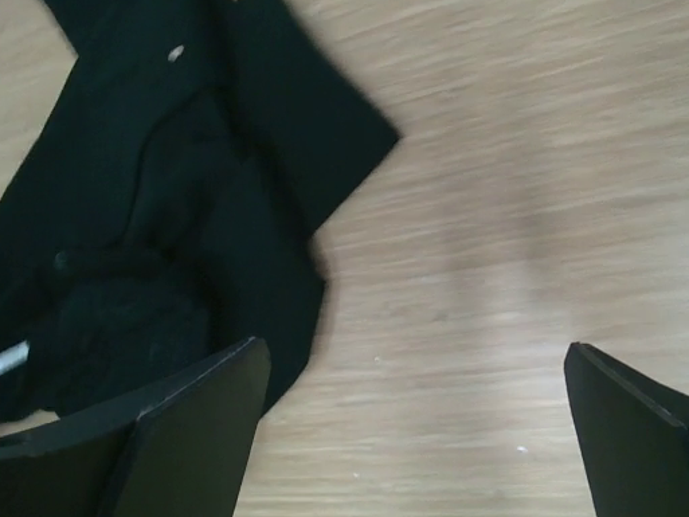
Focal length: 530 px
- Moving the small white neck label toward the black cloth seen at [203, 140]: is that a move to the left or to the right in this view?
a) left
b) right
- b
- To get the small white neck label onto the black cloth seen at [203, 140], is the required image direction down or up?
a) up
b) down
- a
